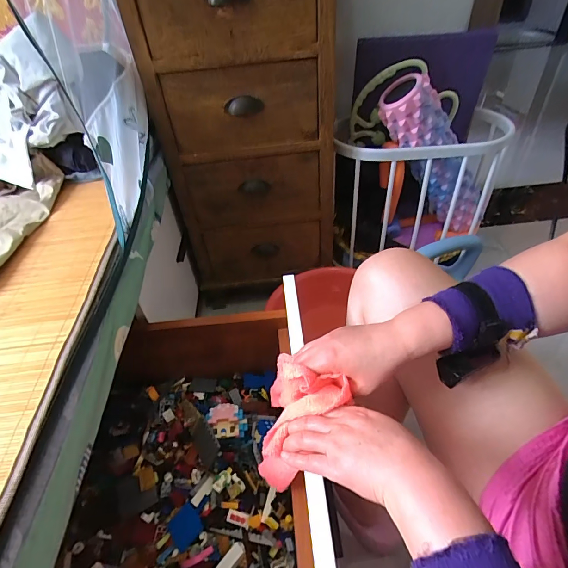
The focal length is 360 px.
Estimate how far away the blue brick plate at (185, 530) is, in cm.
55.4
